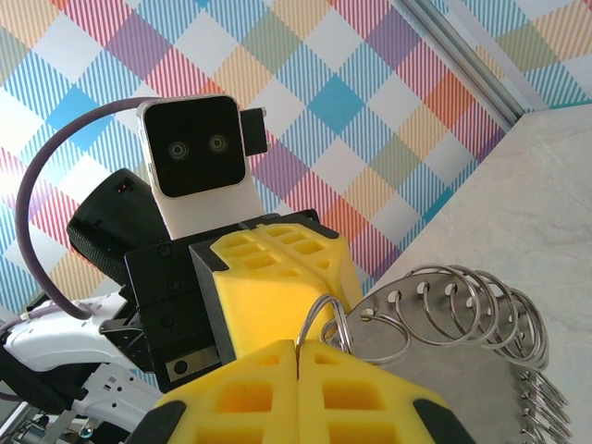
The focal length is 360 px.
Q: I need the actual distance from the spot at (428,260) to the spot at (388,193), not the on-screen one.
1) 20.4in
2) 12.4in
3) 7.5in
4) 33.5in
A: 3
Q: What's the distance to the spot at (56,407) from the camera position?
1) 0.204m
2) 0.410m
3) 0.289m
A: 2
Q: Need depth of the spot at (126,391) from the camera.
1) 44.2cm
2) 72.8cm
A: 1
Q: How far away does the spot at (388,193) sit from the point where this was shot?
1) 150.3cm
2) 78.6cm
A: 2
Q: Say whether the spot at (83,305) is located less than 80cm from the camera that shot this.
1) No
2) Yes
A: 2
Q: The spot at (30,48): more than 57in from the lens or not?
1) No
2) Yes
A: 1
